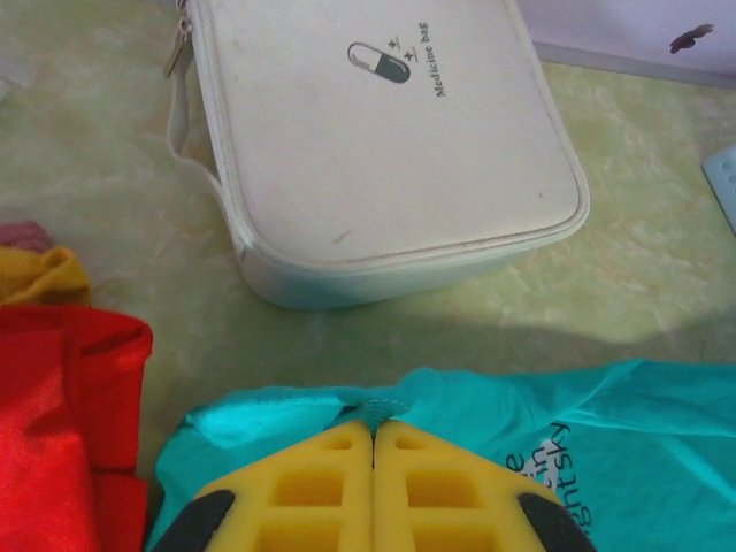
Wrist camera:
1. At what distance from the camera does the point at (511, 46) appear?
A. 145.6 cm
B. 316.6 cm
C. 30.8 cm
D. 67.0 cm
C.
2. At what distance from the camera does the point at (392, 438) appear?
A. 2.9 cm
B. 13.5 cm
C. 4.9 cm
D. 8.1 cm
D.
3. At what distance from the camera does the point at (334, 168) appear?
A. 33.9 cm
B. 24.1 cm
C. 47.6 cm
B.
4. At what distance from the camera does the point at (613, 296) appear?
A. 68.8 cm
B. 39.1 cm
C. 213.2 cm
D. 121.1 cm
B.
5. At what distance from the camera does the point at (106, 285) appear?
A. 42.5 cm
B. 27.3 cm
B.
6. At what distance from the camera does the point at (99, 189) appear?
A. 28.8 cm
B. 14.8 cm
A.
